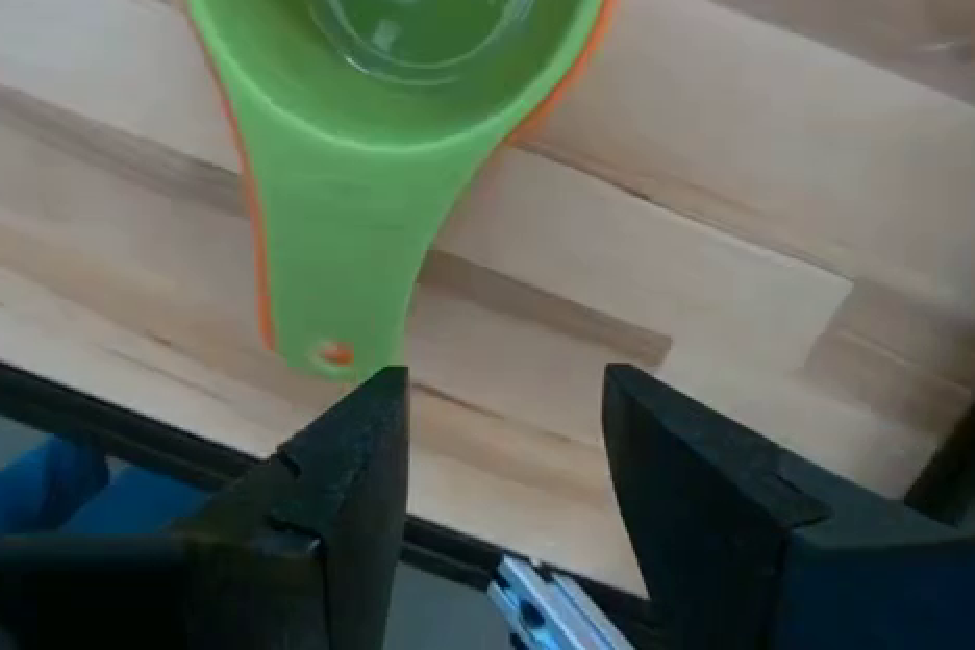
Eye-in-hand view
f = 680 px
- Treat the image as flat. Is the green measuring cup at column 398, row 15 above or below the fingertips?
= above
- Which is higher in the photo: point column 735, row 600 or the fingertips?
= the fingertips
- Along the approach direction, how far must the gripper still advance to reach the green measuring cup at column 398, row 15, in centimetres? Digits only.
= 9.4
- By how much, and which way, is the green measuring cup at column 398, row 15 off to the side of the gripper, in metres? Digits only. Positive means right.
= -0.024
